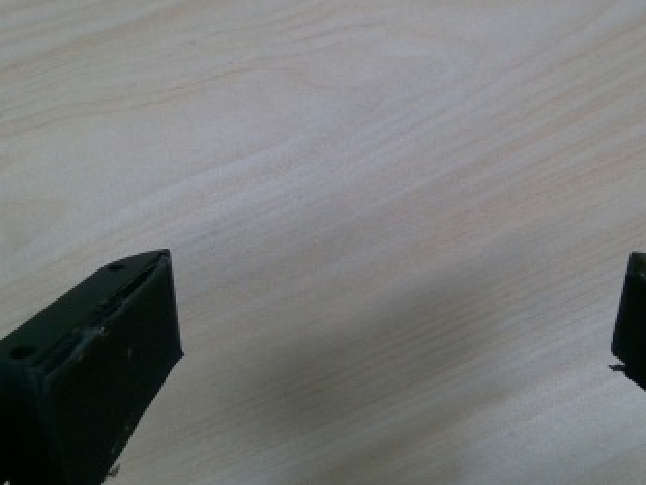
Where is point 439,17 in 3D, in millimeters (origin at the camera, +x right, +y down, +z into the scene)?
(40, -76, 150)

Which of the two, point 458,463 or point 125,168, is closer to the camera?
point 458,463

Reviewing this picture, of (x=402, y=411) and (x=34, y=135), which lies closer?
(x=402, y=411)

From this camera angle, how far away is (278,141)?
0.471 ft

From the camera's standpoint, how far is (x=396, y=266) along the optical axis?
0.134 metres

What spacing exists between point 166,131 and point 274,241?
5.0 cm

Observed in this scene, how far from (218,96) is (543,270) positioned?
11.6cm

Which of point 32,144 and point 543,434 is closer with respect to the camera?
point 543,434

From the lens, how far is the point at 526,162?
5.44 inches

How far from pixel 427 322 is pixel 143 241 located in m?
0.088

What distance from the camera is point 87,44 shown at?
0.153 m

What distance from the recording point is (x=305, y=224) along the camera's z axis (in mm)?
138

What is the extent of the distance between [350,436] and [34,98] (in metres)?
0.144

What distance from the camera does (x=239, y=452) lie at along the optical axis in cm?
12.7

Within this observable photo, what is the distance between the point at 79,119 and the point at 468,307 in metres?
0.135

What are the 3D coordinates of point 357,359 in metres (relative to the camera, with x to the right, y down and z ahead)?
(0.010, 0.034, 0.130)

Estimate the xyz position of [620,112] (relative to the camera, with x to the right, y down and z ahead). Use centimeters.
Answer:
(9.7, -4.3, 14.0)

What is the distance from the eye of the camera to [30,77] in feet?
0.498

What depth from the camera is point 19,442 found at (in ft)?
0.200

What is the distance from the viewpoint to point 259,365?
0.131 m

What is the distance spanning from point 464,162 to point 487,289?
40 mm
